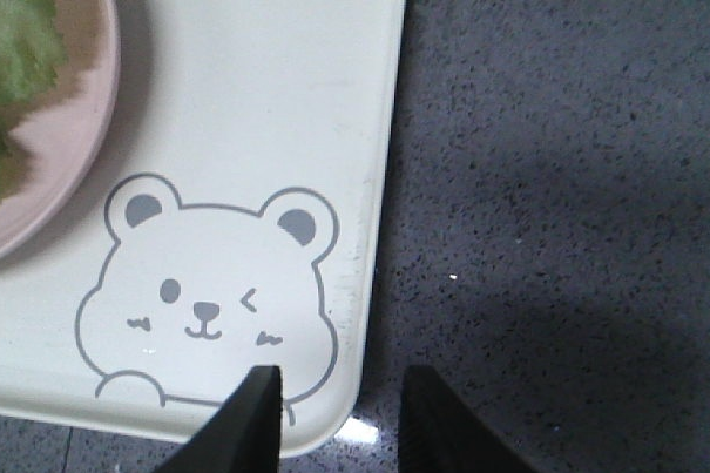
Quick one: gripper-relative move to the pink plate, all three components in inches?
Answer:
5 left, 1 up and 6 forward
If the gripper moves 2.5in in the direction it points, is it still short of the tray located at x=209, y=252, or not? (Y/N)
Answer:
Y.
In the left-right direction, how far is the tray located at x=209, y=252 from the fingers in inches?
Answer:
2 left
